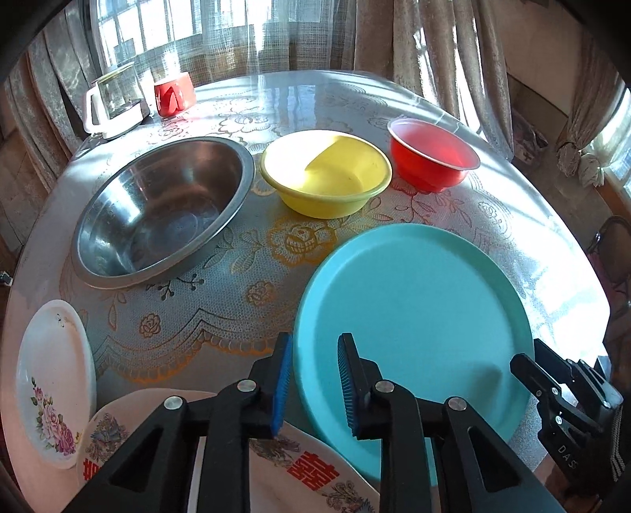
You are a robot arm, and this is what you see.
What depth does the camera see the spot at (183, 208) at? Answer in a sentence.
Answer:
Relative to the camera, the spot at (183, 208) sits at a depth of 0.212 metres.
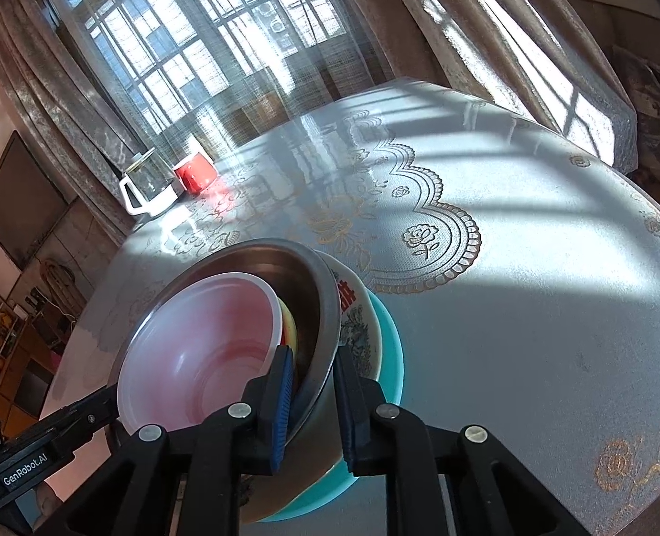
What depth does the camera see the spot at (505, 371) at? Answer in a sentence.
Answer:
Relative to the camera, the spot at (505, 371) sits at a depth of 0.142 metres.
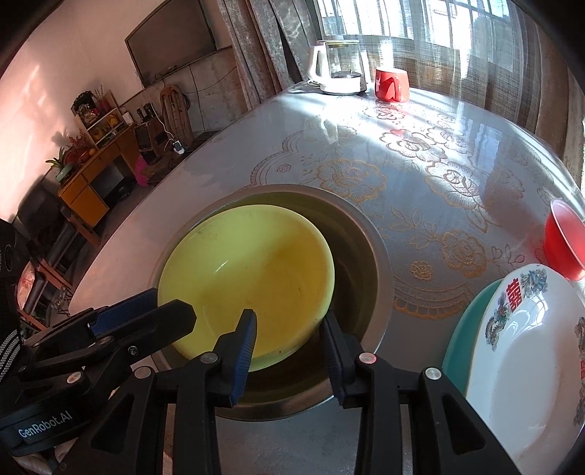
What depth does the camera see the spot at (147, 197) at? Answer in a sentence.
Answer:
Relative to the camera, the spot at (147, 197) sits at a depth of 0.353 metres.
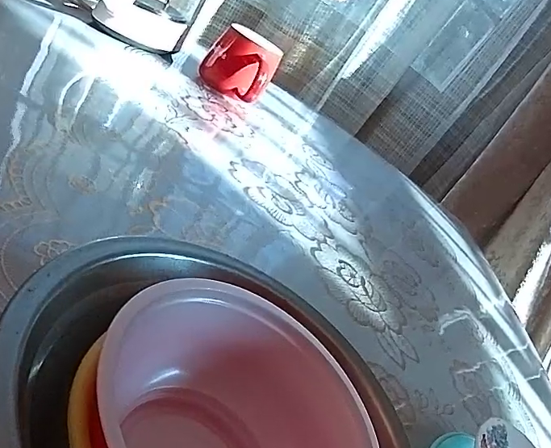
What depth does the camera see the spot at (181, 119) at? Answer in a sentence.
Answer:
Relative to the camera, the spot at (181, 119) sits at a depth of 0.487 metres.
